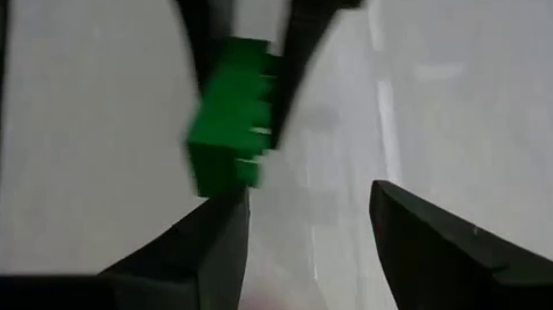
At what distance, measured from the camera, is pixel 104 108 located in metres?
0.341

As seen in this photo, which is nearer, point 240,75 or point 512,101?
point 240,75

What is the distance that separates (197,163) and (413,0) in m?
0.309

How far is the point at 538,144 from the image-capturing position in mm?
335

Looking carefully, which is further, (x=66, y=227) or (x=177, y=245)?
(x=66, y=227)

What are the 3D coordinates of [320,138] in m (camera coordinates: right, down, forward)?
(0.039, -0.015, 0.338)

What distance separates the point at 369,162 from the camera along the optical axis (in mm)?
335

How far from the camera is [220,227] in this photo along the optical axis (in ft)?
0.242

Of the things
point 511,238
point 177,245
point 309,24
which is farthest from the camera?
point 511,238

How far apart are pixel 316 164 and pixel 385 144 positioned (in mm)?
65

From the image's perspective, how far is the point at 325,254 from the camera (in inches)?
12.94

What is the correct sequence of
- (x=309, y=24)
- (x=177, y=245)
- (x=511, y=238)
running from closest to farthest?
(x=177, y=245) < (x=309, y=24) < (x=511, y=238)

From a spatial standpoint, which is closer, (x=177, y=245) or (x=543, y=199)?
(x=177, y=245)

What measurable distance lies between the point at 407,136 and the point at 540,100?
0.418ft

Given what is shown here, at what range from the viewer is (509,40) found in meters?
0.344

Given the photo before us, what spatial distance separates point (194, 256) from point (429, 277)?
4.6 centimetres

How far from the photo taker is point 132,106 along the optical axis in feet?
1.119

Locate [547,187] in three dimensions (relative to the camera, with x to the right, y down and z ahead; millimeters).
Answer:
(239, 29, 332)

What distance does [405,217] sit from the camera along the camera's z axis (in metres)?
0.084

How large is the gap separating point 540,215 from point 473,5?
7.90 inches

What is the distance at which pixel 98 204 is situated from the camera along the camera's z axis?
1.095ft

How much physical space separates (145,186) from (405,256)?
0.290 m

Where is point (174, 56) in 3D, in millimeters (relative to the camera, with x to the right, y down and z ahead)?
(-96, -92, 345)
